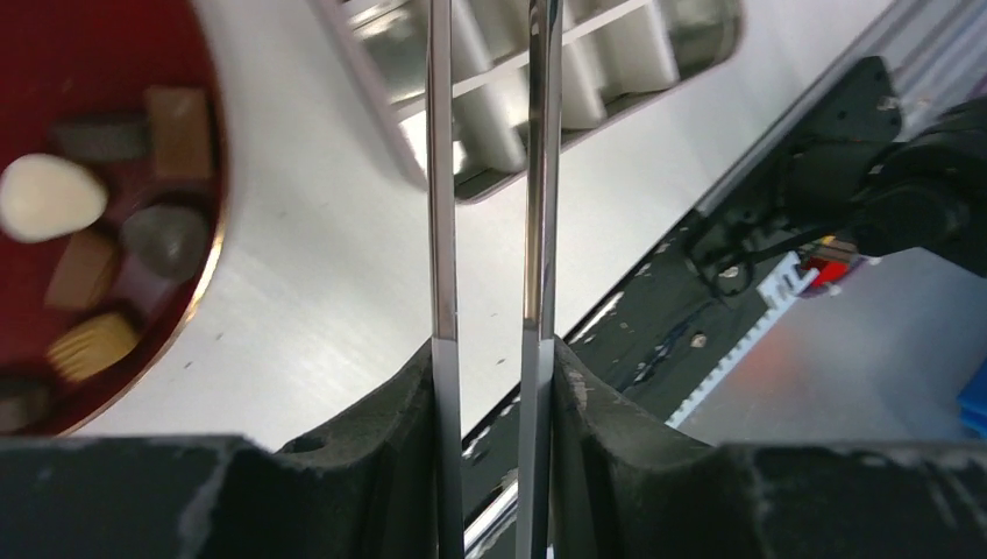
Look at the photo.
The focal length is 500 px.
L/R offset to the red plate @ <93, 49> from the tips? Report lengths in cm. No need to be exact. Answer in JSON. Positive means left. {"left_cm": 16}
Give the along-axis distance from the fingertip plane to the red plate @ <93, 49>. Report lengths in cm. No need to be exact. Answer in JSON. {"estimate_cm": 12}
